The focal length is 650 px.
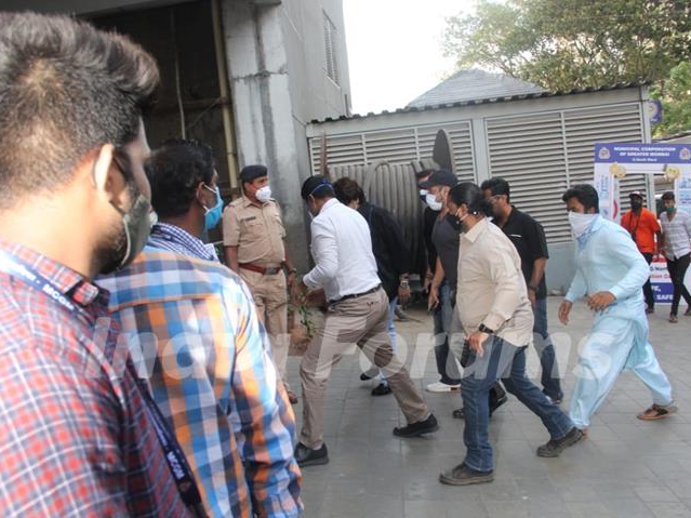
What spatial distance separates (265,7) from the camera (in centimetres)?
833

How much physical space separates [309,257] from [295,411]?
3882 mm

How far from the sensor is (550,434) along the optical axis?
4.37m

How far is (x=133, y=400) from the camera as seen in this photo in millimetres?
1030

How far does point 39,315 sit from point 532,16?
1020 inches

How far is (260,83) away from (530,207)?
4.88m

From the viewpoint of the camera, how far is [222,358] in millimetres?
1620

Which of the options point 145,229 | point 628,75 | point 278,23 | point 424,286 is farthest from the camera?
point 628,75

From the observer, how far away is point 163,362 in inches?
62.7

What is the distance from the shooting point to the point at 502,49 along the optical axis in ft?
89.0

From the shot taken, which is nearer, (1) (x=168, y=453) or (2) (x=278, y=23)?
(1) (x=168, y=453)

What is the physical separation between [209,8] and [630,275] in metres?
6.49

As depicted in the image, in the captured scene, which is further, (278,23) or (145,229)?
(278,23)

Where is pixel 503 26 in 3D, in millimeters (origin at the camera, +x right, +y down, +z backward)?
(6610, -9733, -27243)

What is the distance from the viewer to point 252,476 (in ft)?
5.64

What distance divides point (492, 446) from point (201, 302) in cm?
345

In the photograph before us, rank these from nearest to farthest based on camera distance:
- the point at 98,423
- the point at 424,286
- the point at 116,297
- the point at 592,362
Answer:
the point at 98,423
the point at 116,297
the point at 592,362
the point at 424,286

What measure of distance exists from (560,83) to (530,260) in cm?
2197

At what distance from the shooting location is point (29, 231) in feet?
3.32

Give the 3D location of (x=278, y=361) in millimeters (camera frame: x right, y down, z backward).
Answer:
(-560, 858, -5445)

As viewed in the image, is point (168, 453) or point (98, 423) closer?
point (98, 423)

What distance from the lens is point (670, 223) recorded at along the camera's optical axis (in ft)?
29.7

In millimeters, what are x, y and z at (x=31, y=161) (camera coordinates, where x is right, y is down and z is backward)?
(-489, -152, -1019)
